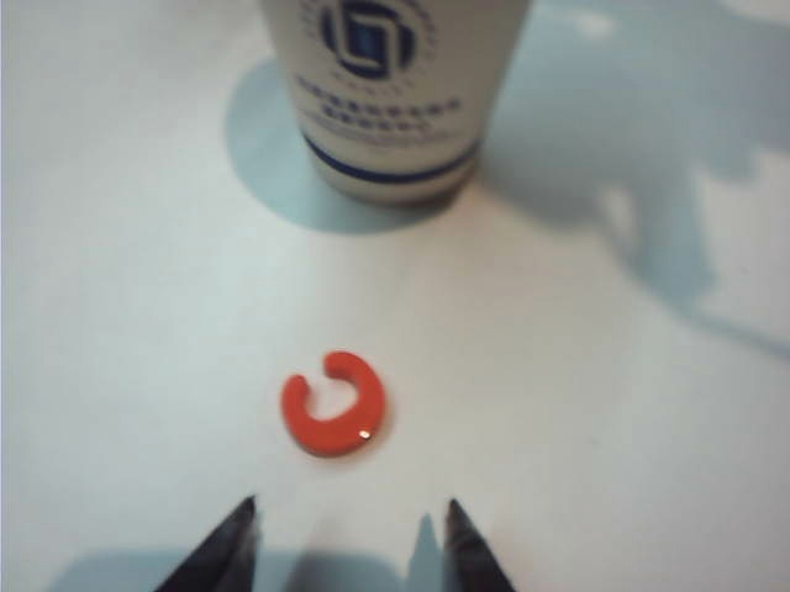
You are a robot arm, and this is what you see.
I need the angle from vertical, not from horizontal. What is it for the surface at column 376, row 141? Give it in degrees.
5°

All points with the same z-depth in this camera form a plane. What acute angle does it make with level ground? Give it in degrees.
27°

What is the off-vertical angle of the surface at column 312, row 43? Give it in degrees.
6°

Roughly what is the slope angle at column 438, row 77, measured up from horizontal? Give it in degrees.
83°

